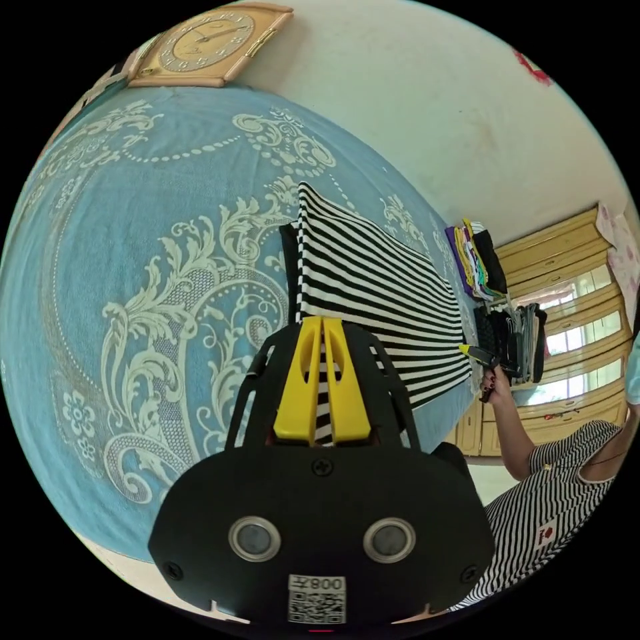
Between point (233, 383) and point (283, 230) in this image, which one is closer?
point (233, 383)

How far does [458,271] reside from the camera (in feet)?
2.726

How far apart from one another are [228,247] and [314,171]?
0.269m

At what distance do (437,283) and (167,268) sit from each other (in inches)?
24.91

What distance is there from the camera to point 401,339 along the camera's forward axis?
316 mm

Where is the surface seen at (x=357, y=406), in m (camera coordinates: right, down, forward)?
(0.014, 0.032, 0.070)

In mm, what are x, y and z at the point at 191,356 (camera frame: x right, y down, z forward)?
(-114, 27, 138)

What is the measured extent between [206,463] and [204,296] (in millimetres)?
152

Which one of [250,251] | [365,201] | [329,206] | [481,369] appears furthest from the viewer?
[481,369]

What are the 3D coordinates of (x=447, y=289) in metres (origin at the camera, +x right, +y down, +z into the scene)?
(0.442, -0.127, 0.570)

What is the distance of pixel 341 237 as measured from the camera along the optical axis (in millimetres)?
277

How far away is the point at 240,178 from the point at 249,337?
227 millimetres

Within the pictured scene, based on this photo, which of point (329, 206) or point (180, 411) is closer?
point (180, 411)

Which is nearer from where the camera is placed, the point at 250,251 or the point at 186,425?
the point at 186,425

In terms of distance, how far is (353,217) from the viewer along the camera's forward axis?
317 millimetres

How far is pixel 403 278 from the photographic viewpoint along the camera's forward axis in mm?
380

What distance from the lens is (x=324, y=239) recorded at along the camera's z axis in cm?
24.9

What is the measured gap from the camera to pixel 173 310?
0.447 feet

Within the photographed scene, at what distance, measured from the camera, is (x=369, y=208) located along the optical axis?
15.15 inches

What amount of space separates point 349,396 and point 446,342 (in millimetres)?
501

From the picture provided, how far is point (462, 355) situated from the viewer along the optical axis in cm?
50.1

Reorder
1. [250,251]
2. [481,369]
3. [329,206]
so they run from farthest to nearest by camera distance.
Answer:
[481,369] → [329,206] → [250,251]

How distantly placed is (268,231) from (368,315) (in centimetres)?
18.2
